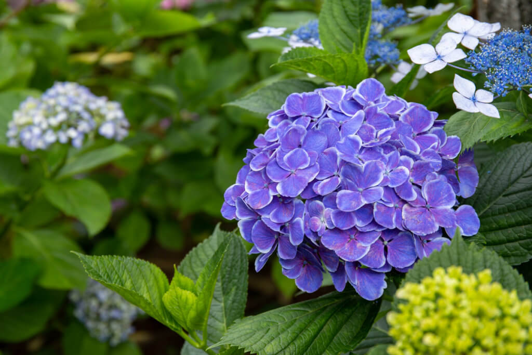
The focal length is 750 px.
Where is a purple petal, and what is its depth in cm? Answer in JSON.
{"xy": [401, 250], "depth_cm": 46.3}
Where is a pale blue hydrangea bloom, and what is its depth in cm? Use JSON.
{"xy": [65, 118], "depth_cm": 74.2}
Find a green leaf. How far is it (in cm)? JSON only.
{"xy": [225, 281], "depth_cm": 55.6}
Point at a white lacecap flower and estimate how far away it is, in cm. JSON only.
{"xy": [436, 54], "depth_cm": 52.0}
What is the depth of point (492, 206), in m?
0.512
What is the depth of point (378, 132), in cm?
47.9
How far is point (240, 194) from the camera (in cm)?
49.2
